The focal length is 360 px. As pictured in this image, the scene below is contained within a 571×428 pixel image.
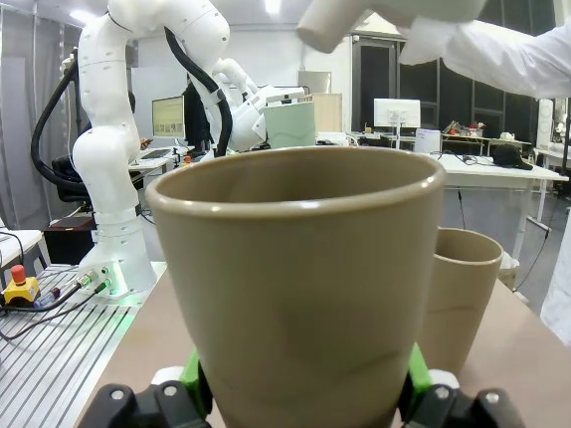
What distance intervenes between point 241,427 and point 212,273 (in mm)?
56

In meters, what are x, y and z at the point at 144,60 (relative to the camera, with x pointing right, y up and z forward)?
(-2.051, 2.274, 4.627)

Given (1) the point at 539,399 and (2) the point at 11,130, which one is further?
(2) the point at 11,130

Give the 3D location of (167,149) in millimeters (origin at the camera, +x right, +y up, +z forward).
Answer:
(-1063, 587, 3073)

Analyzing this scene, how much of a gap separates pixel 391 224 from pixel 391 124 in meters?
5.283

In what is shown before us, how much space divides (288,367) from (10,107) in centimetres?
436.4

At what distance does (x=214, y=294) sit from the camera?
71mm

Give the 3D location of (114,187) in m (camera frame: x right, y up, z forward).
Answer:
(-0.369, 0.060, 0.711)

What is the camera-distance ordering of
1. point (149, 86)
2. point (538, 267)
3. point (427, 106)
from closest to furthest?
point (538, 267) → point (149, 86) → point (427, 106)

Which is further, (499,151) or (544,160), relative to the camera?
(544,160)

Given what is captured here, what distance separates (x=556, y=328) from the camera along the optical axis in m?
0.531

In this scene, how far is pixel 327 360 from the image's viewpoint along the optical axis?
74 mm

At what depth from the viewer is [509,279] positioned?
2037 mm

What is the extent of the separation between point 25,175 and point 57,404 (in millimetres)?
4093

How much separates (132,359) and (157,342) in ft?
0.144

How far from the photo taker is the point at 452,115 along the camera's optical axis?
613.4cm

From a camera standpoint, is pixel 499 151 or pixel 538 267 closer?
pixel 499 151

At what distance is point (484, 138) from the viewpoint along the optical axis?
6211 millimetres

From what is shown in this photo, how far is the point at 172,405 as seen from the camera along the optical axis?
0.280 feet

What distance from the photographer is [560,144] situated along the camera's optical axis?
11.061 ft

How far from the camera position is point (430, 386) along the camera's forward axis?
0.302 ft

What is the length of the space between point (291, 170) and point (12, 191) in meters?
4.325

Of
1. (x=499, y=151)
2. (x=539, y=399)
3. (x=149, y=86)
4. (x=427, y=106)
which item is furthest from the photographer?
(x=427, y=106)
